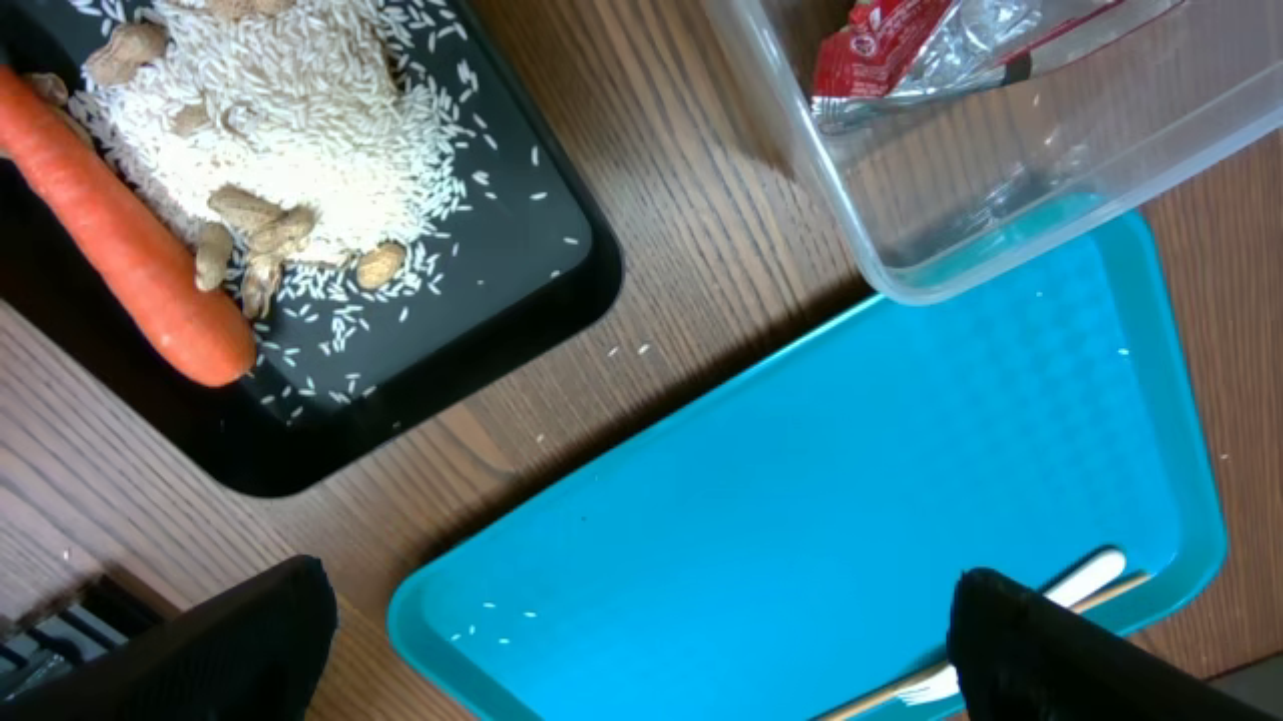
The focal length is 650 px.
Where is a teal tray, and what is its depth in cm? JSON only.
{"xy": [714, 581], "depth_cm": 36.4}
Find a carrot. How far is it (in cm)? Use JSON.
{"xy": [193, 327], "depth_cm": 24.0}
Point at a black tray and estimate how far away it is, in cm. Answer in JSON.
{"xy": [528, 283], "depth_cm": 27.6}
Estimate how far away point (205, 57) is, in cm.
21.8
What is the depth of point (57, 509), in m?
0.300
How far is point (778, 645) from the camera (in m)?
0.395
